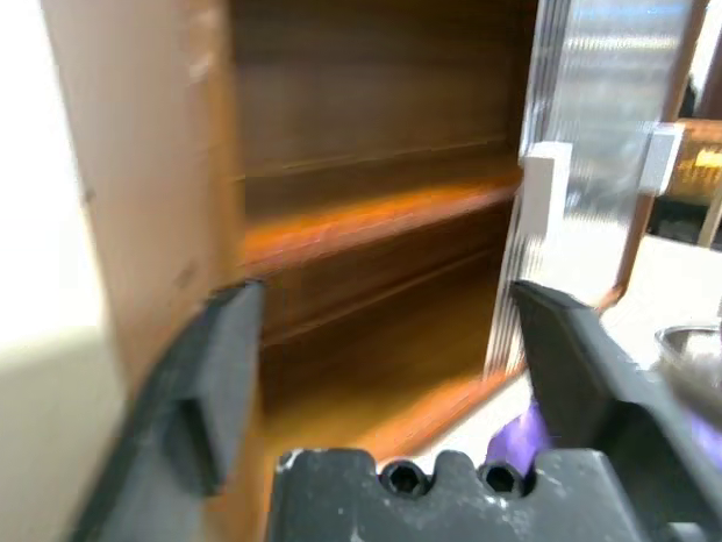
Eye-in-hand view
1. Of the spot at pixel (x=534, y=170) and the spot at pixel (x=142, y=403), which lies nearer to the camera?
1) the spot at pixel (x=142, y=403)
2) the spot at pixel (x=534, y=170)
1
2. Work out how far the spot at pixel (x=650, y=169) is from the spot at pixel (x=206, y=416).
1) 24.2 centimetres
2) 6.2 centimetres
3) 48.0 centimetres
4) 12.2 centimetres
3
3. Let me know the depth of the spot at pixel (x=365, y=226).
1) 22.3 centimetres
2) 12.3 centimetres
1
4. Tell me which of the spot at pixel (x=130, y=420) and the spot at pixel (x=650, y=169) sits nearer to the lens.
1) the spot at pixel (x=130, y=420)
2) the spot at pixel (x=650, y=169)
1
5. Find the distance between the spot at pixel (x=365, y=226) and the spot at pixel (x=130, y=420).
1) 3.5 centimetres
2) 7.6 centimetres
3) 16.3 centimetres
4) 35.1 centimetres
3
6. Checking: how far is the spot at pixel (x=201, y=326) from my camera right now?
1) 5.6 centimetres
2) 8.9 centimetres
2
